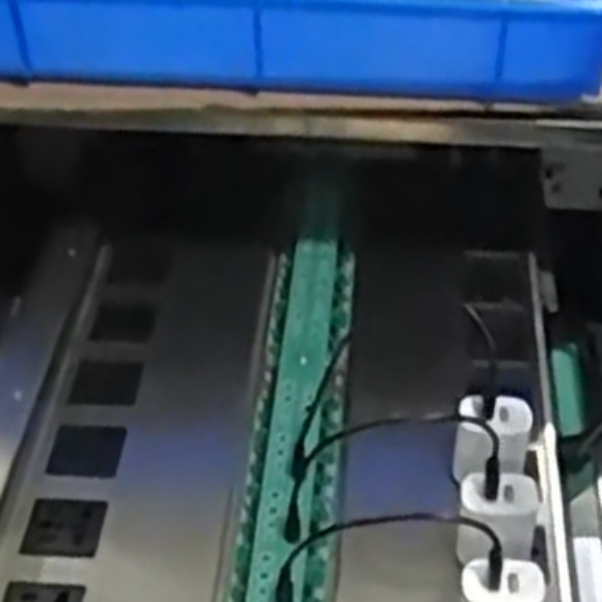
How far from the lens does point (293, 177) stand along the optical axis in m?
0.94

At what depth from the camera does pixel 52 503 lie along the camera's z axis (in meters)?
0.70

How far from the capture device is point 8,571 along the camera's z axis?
2.198 ft

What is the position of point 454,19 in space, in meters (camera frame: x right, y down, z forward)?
(0.090, -0.165, 0.727)

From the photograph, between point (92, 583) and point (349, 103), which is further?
point (349, 103)

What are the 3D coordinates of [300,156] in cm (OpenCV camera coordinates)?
(0.0, -10.9, 94.2)

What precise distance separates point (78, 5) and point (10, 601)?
0.35m

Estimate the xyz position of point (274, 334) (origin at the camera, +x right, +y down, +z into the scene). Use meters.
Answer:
(-0.017, 0.023, 0.838)

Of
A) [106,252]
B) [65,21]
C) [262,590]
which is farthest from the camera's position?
[106,252]

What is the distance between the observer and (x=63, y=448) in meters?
0.73

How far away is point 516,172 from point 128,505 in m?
0.46

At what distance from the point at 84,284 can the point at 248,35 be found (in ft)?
0.68

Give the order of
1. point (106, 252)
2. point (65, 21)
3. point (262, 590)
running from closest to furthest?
1. point (262, 590)
2. point (65, 21)
3. point (106, 252)

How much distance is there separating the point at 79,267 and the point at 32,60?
0.15 meters

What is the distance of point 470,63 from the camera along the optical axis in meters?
0.75

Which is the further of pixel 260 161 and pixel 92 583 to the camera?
pixel 260 161

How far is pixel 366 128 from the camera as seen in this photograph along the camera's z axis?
77.4cm

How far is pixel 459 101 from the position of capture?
30.03 inches

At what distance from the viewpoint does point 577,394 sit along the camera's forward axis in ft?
2.64

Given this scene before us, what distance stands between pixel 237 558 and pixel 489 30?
33.9 centimetres

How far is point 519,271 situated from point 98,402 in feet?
1.03

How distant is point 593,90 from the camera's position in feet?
2.45
